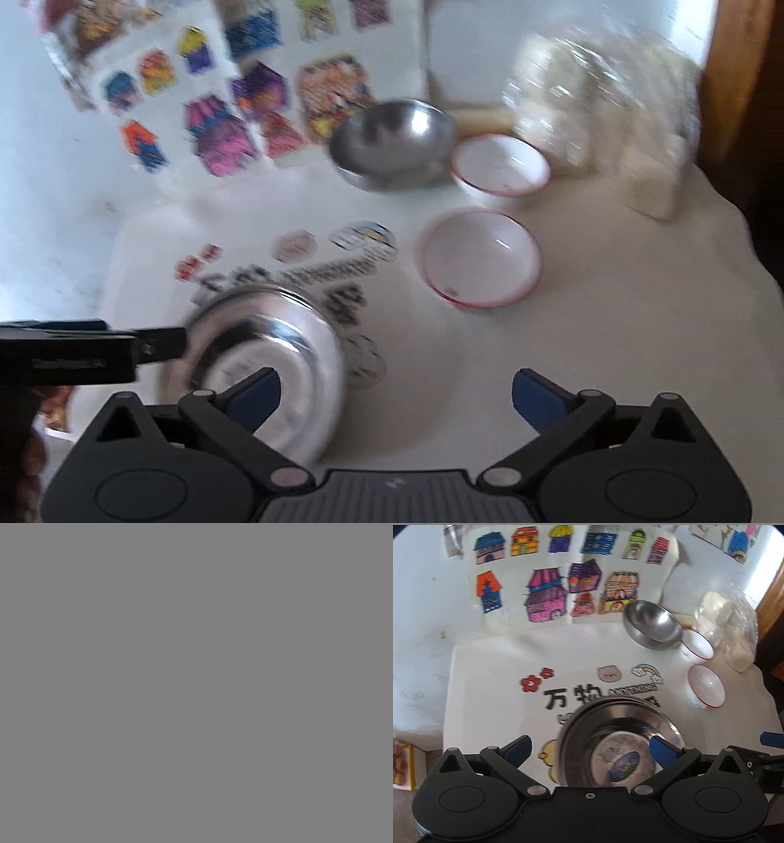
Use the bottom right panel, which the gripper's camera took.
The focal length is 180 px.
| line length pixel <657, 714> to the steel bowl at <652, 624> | 0.198 m |
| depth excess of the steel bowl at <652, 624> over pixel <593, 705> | 0.115 m |
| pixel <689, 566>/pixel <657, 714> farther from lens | Pixel <689, 566> |
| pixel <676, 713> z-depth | 0.260 m |
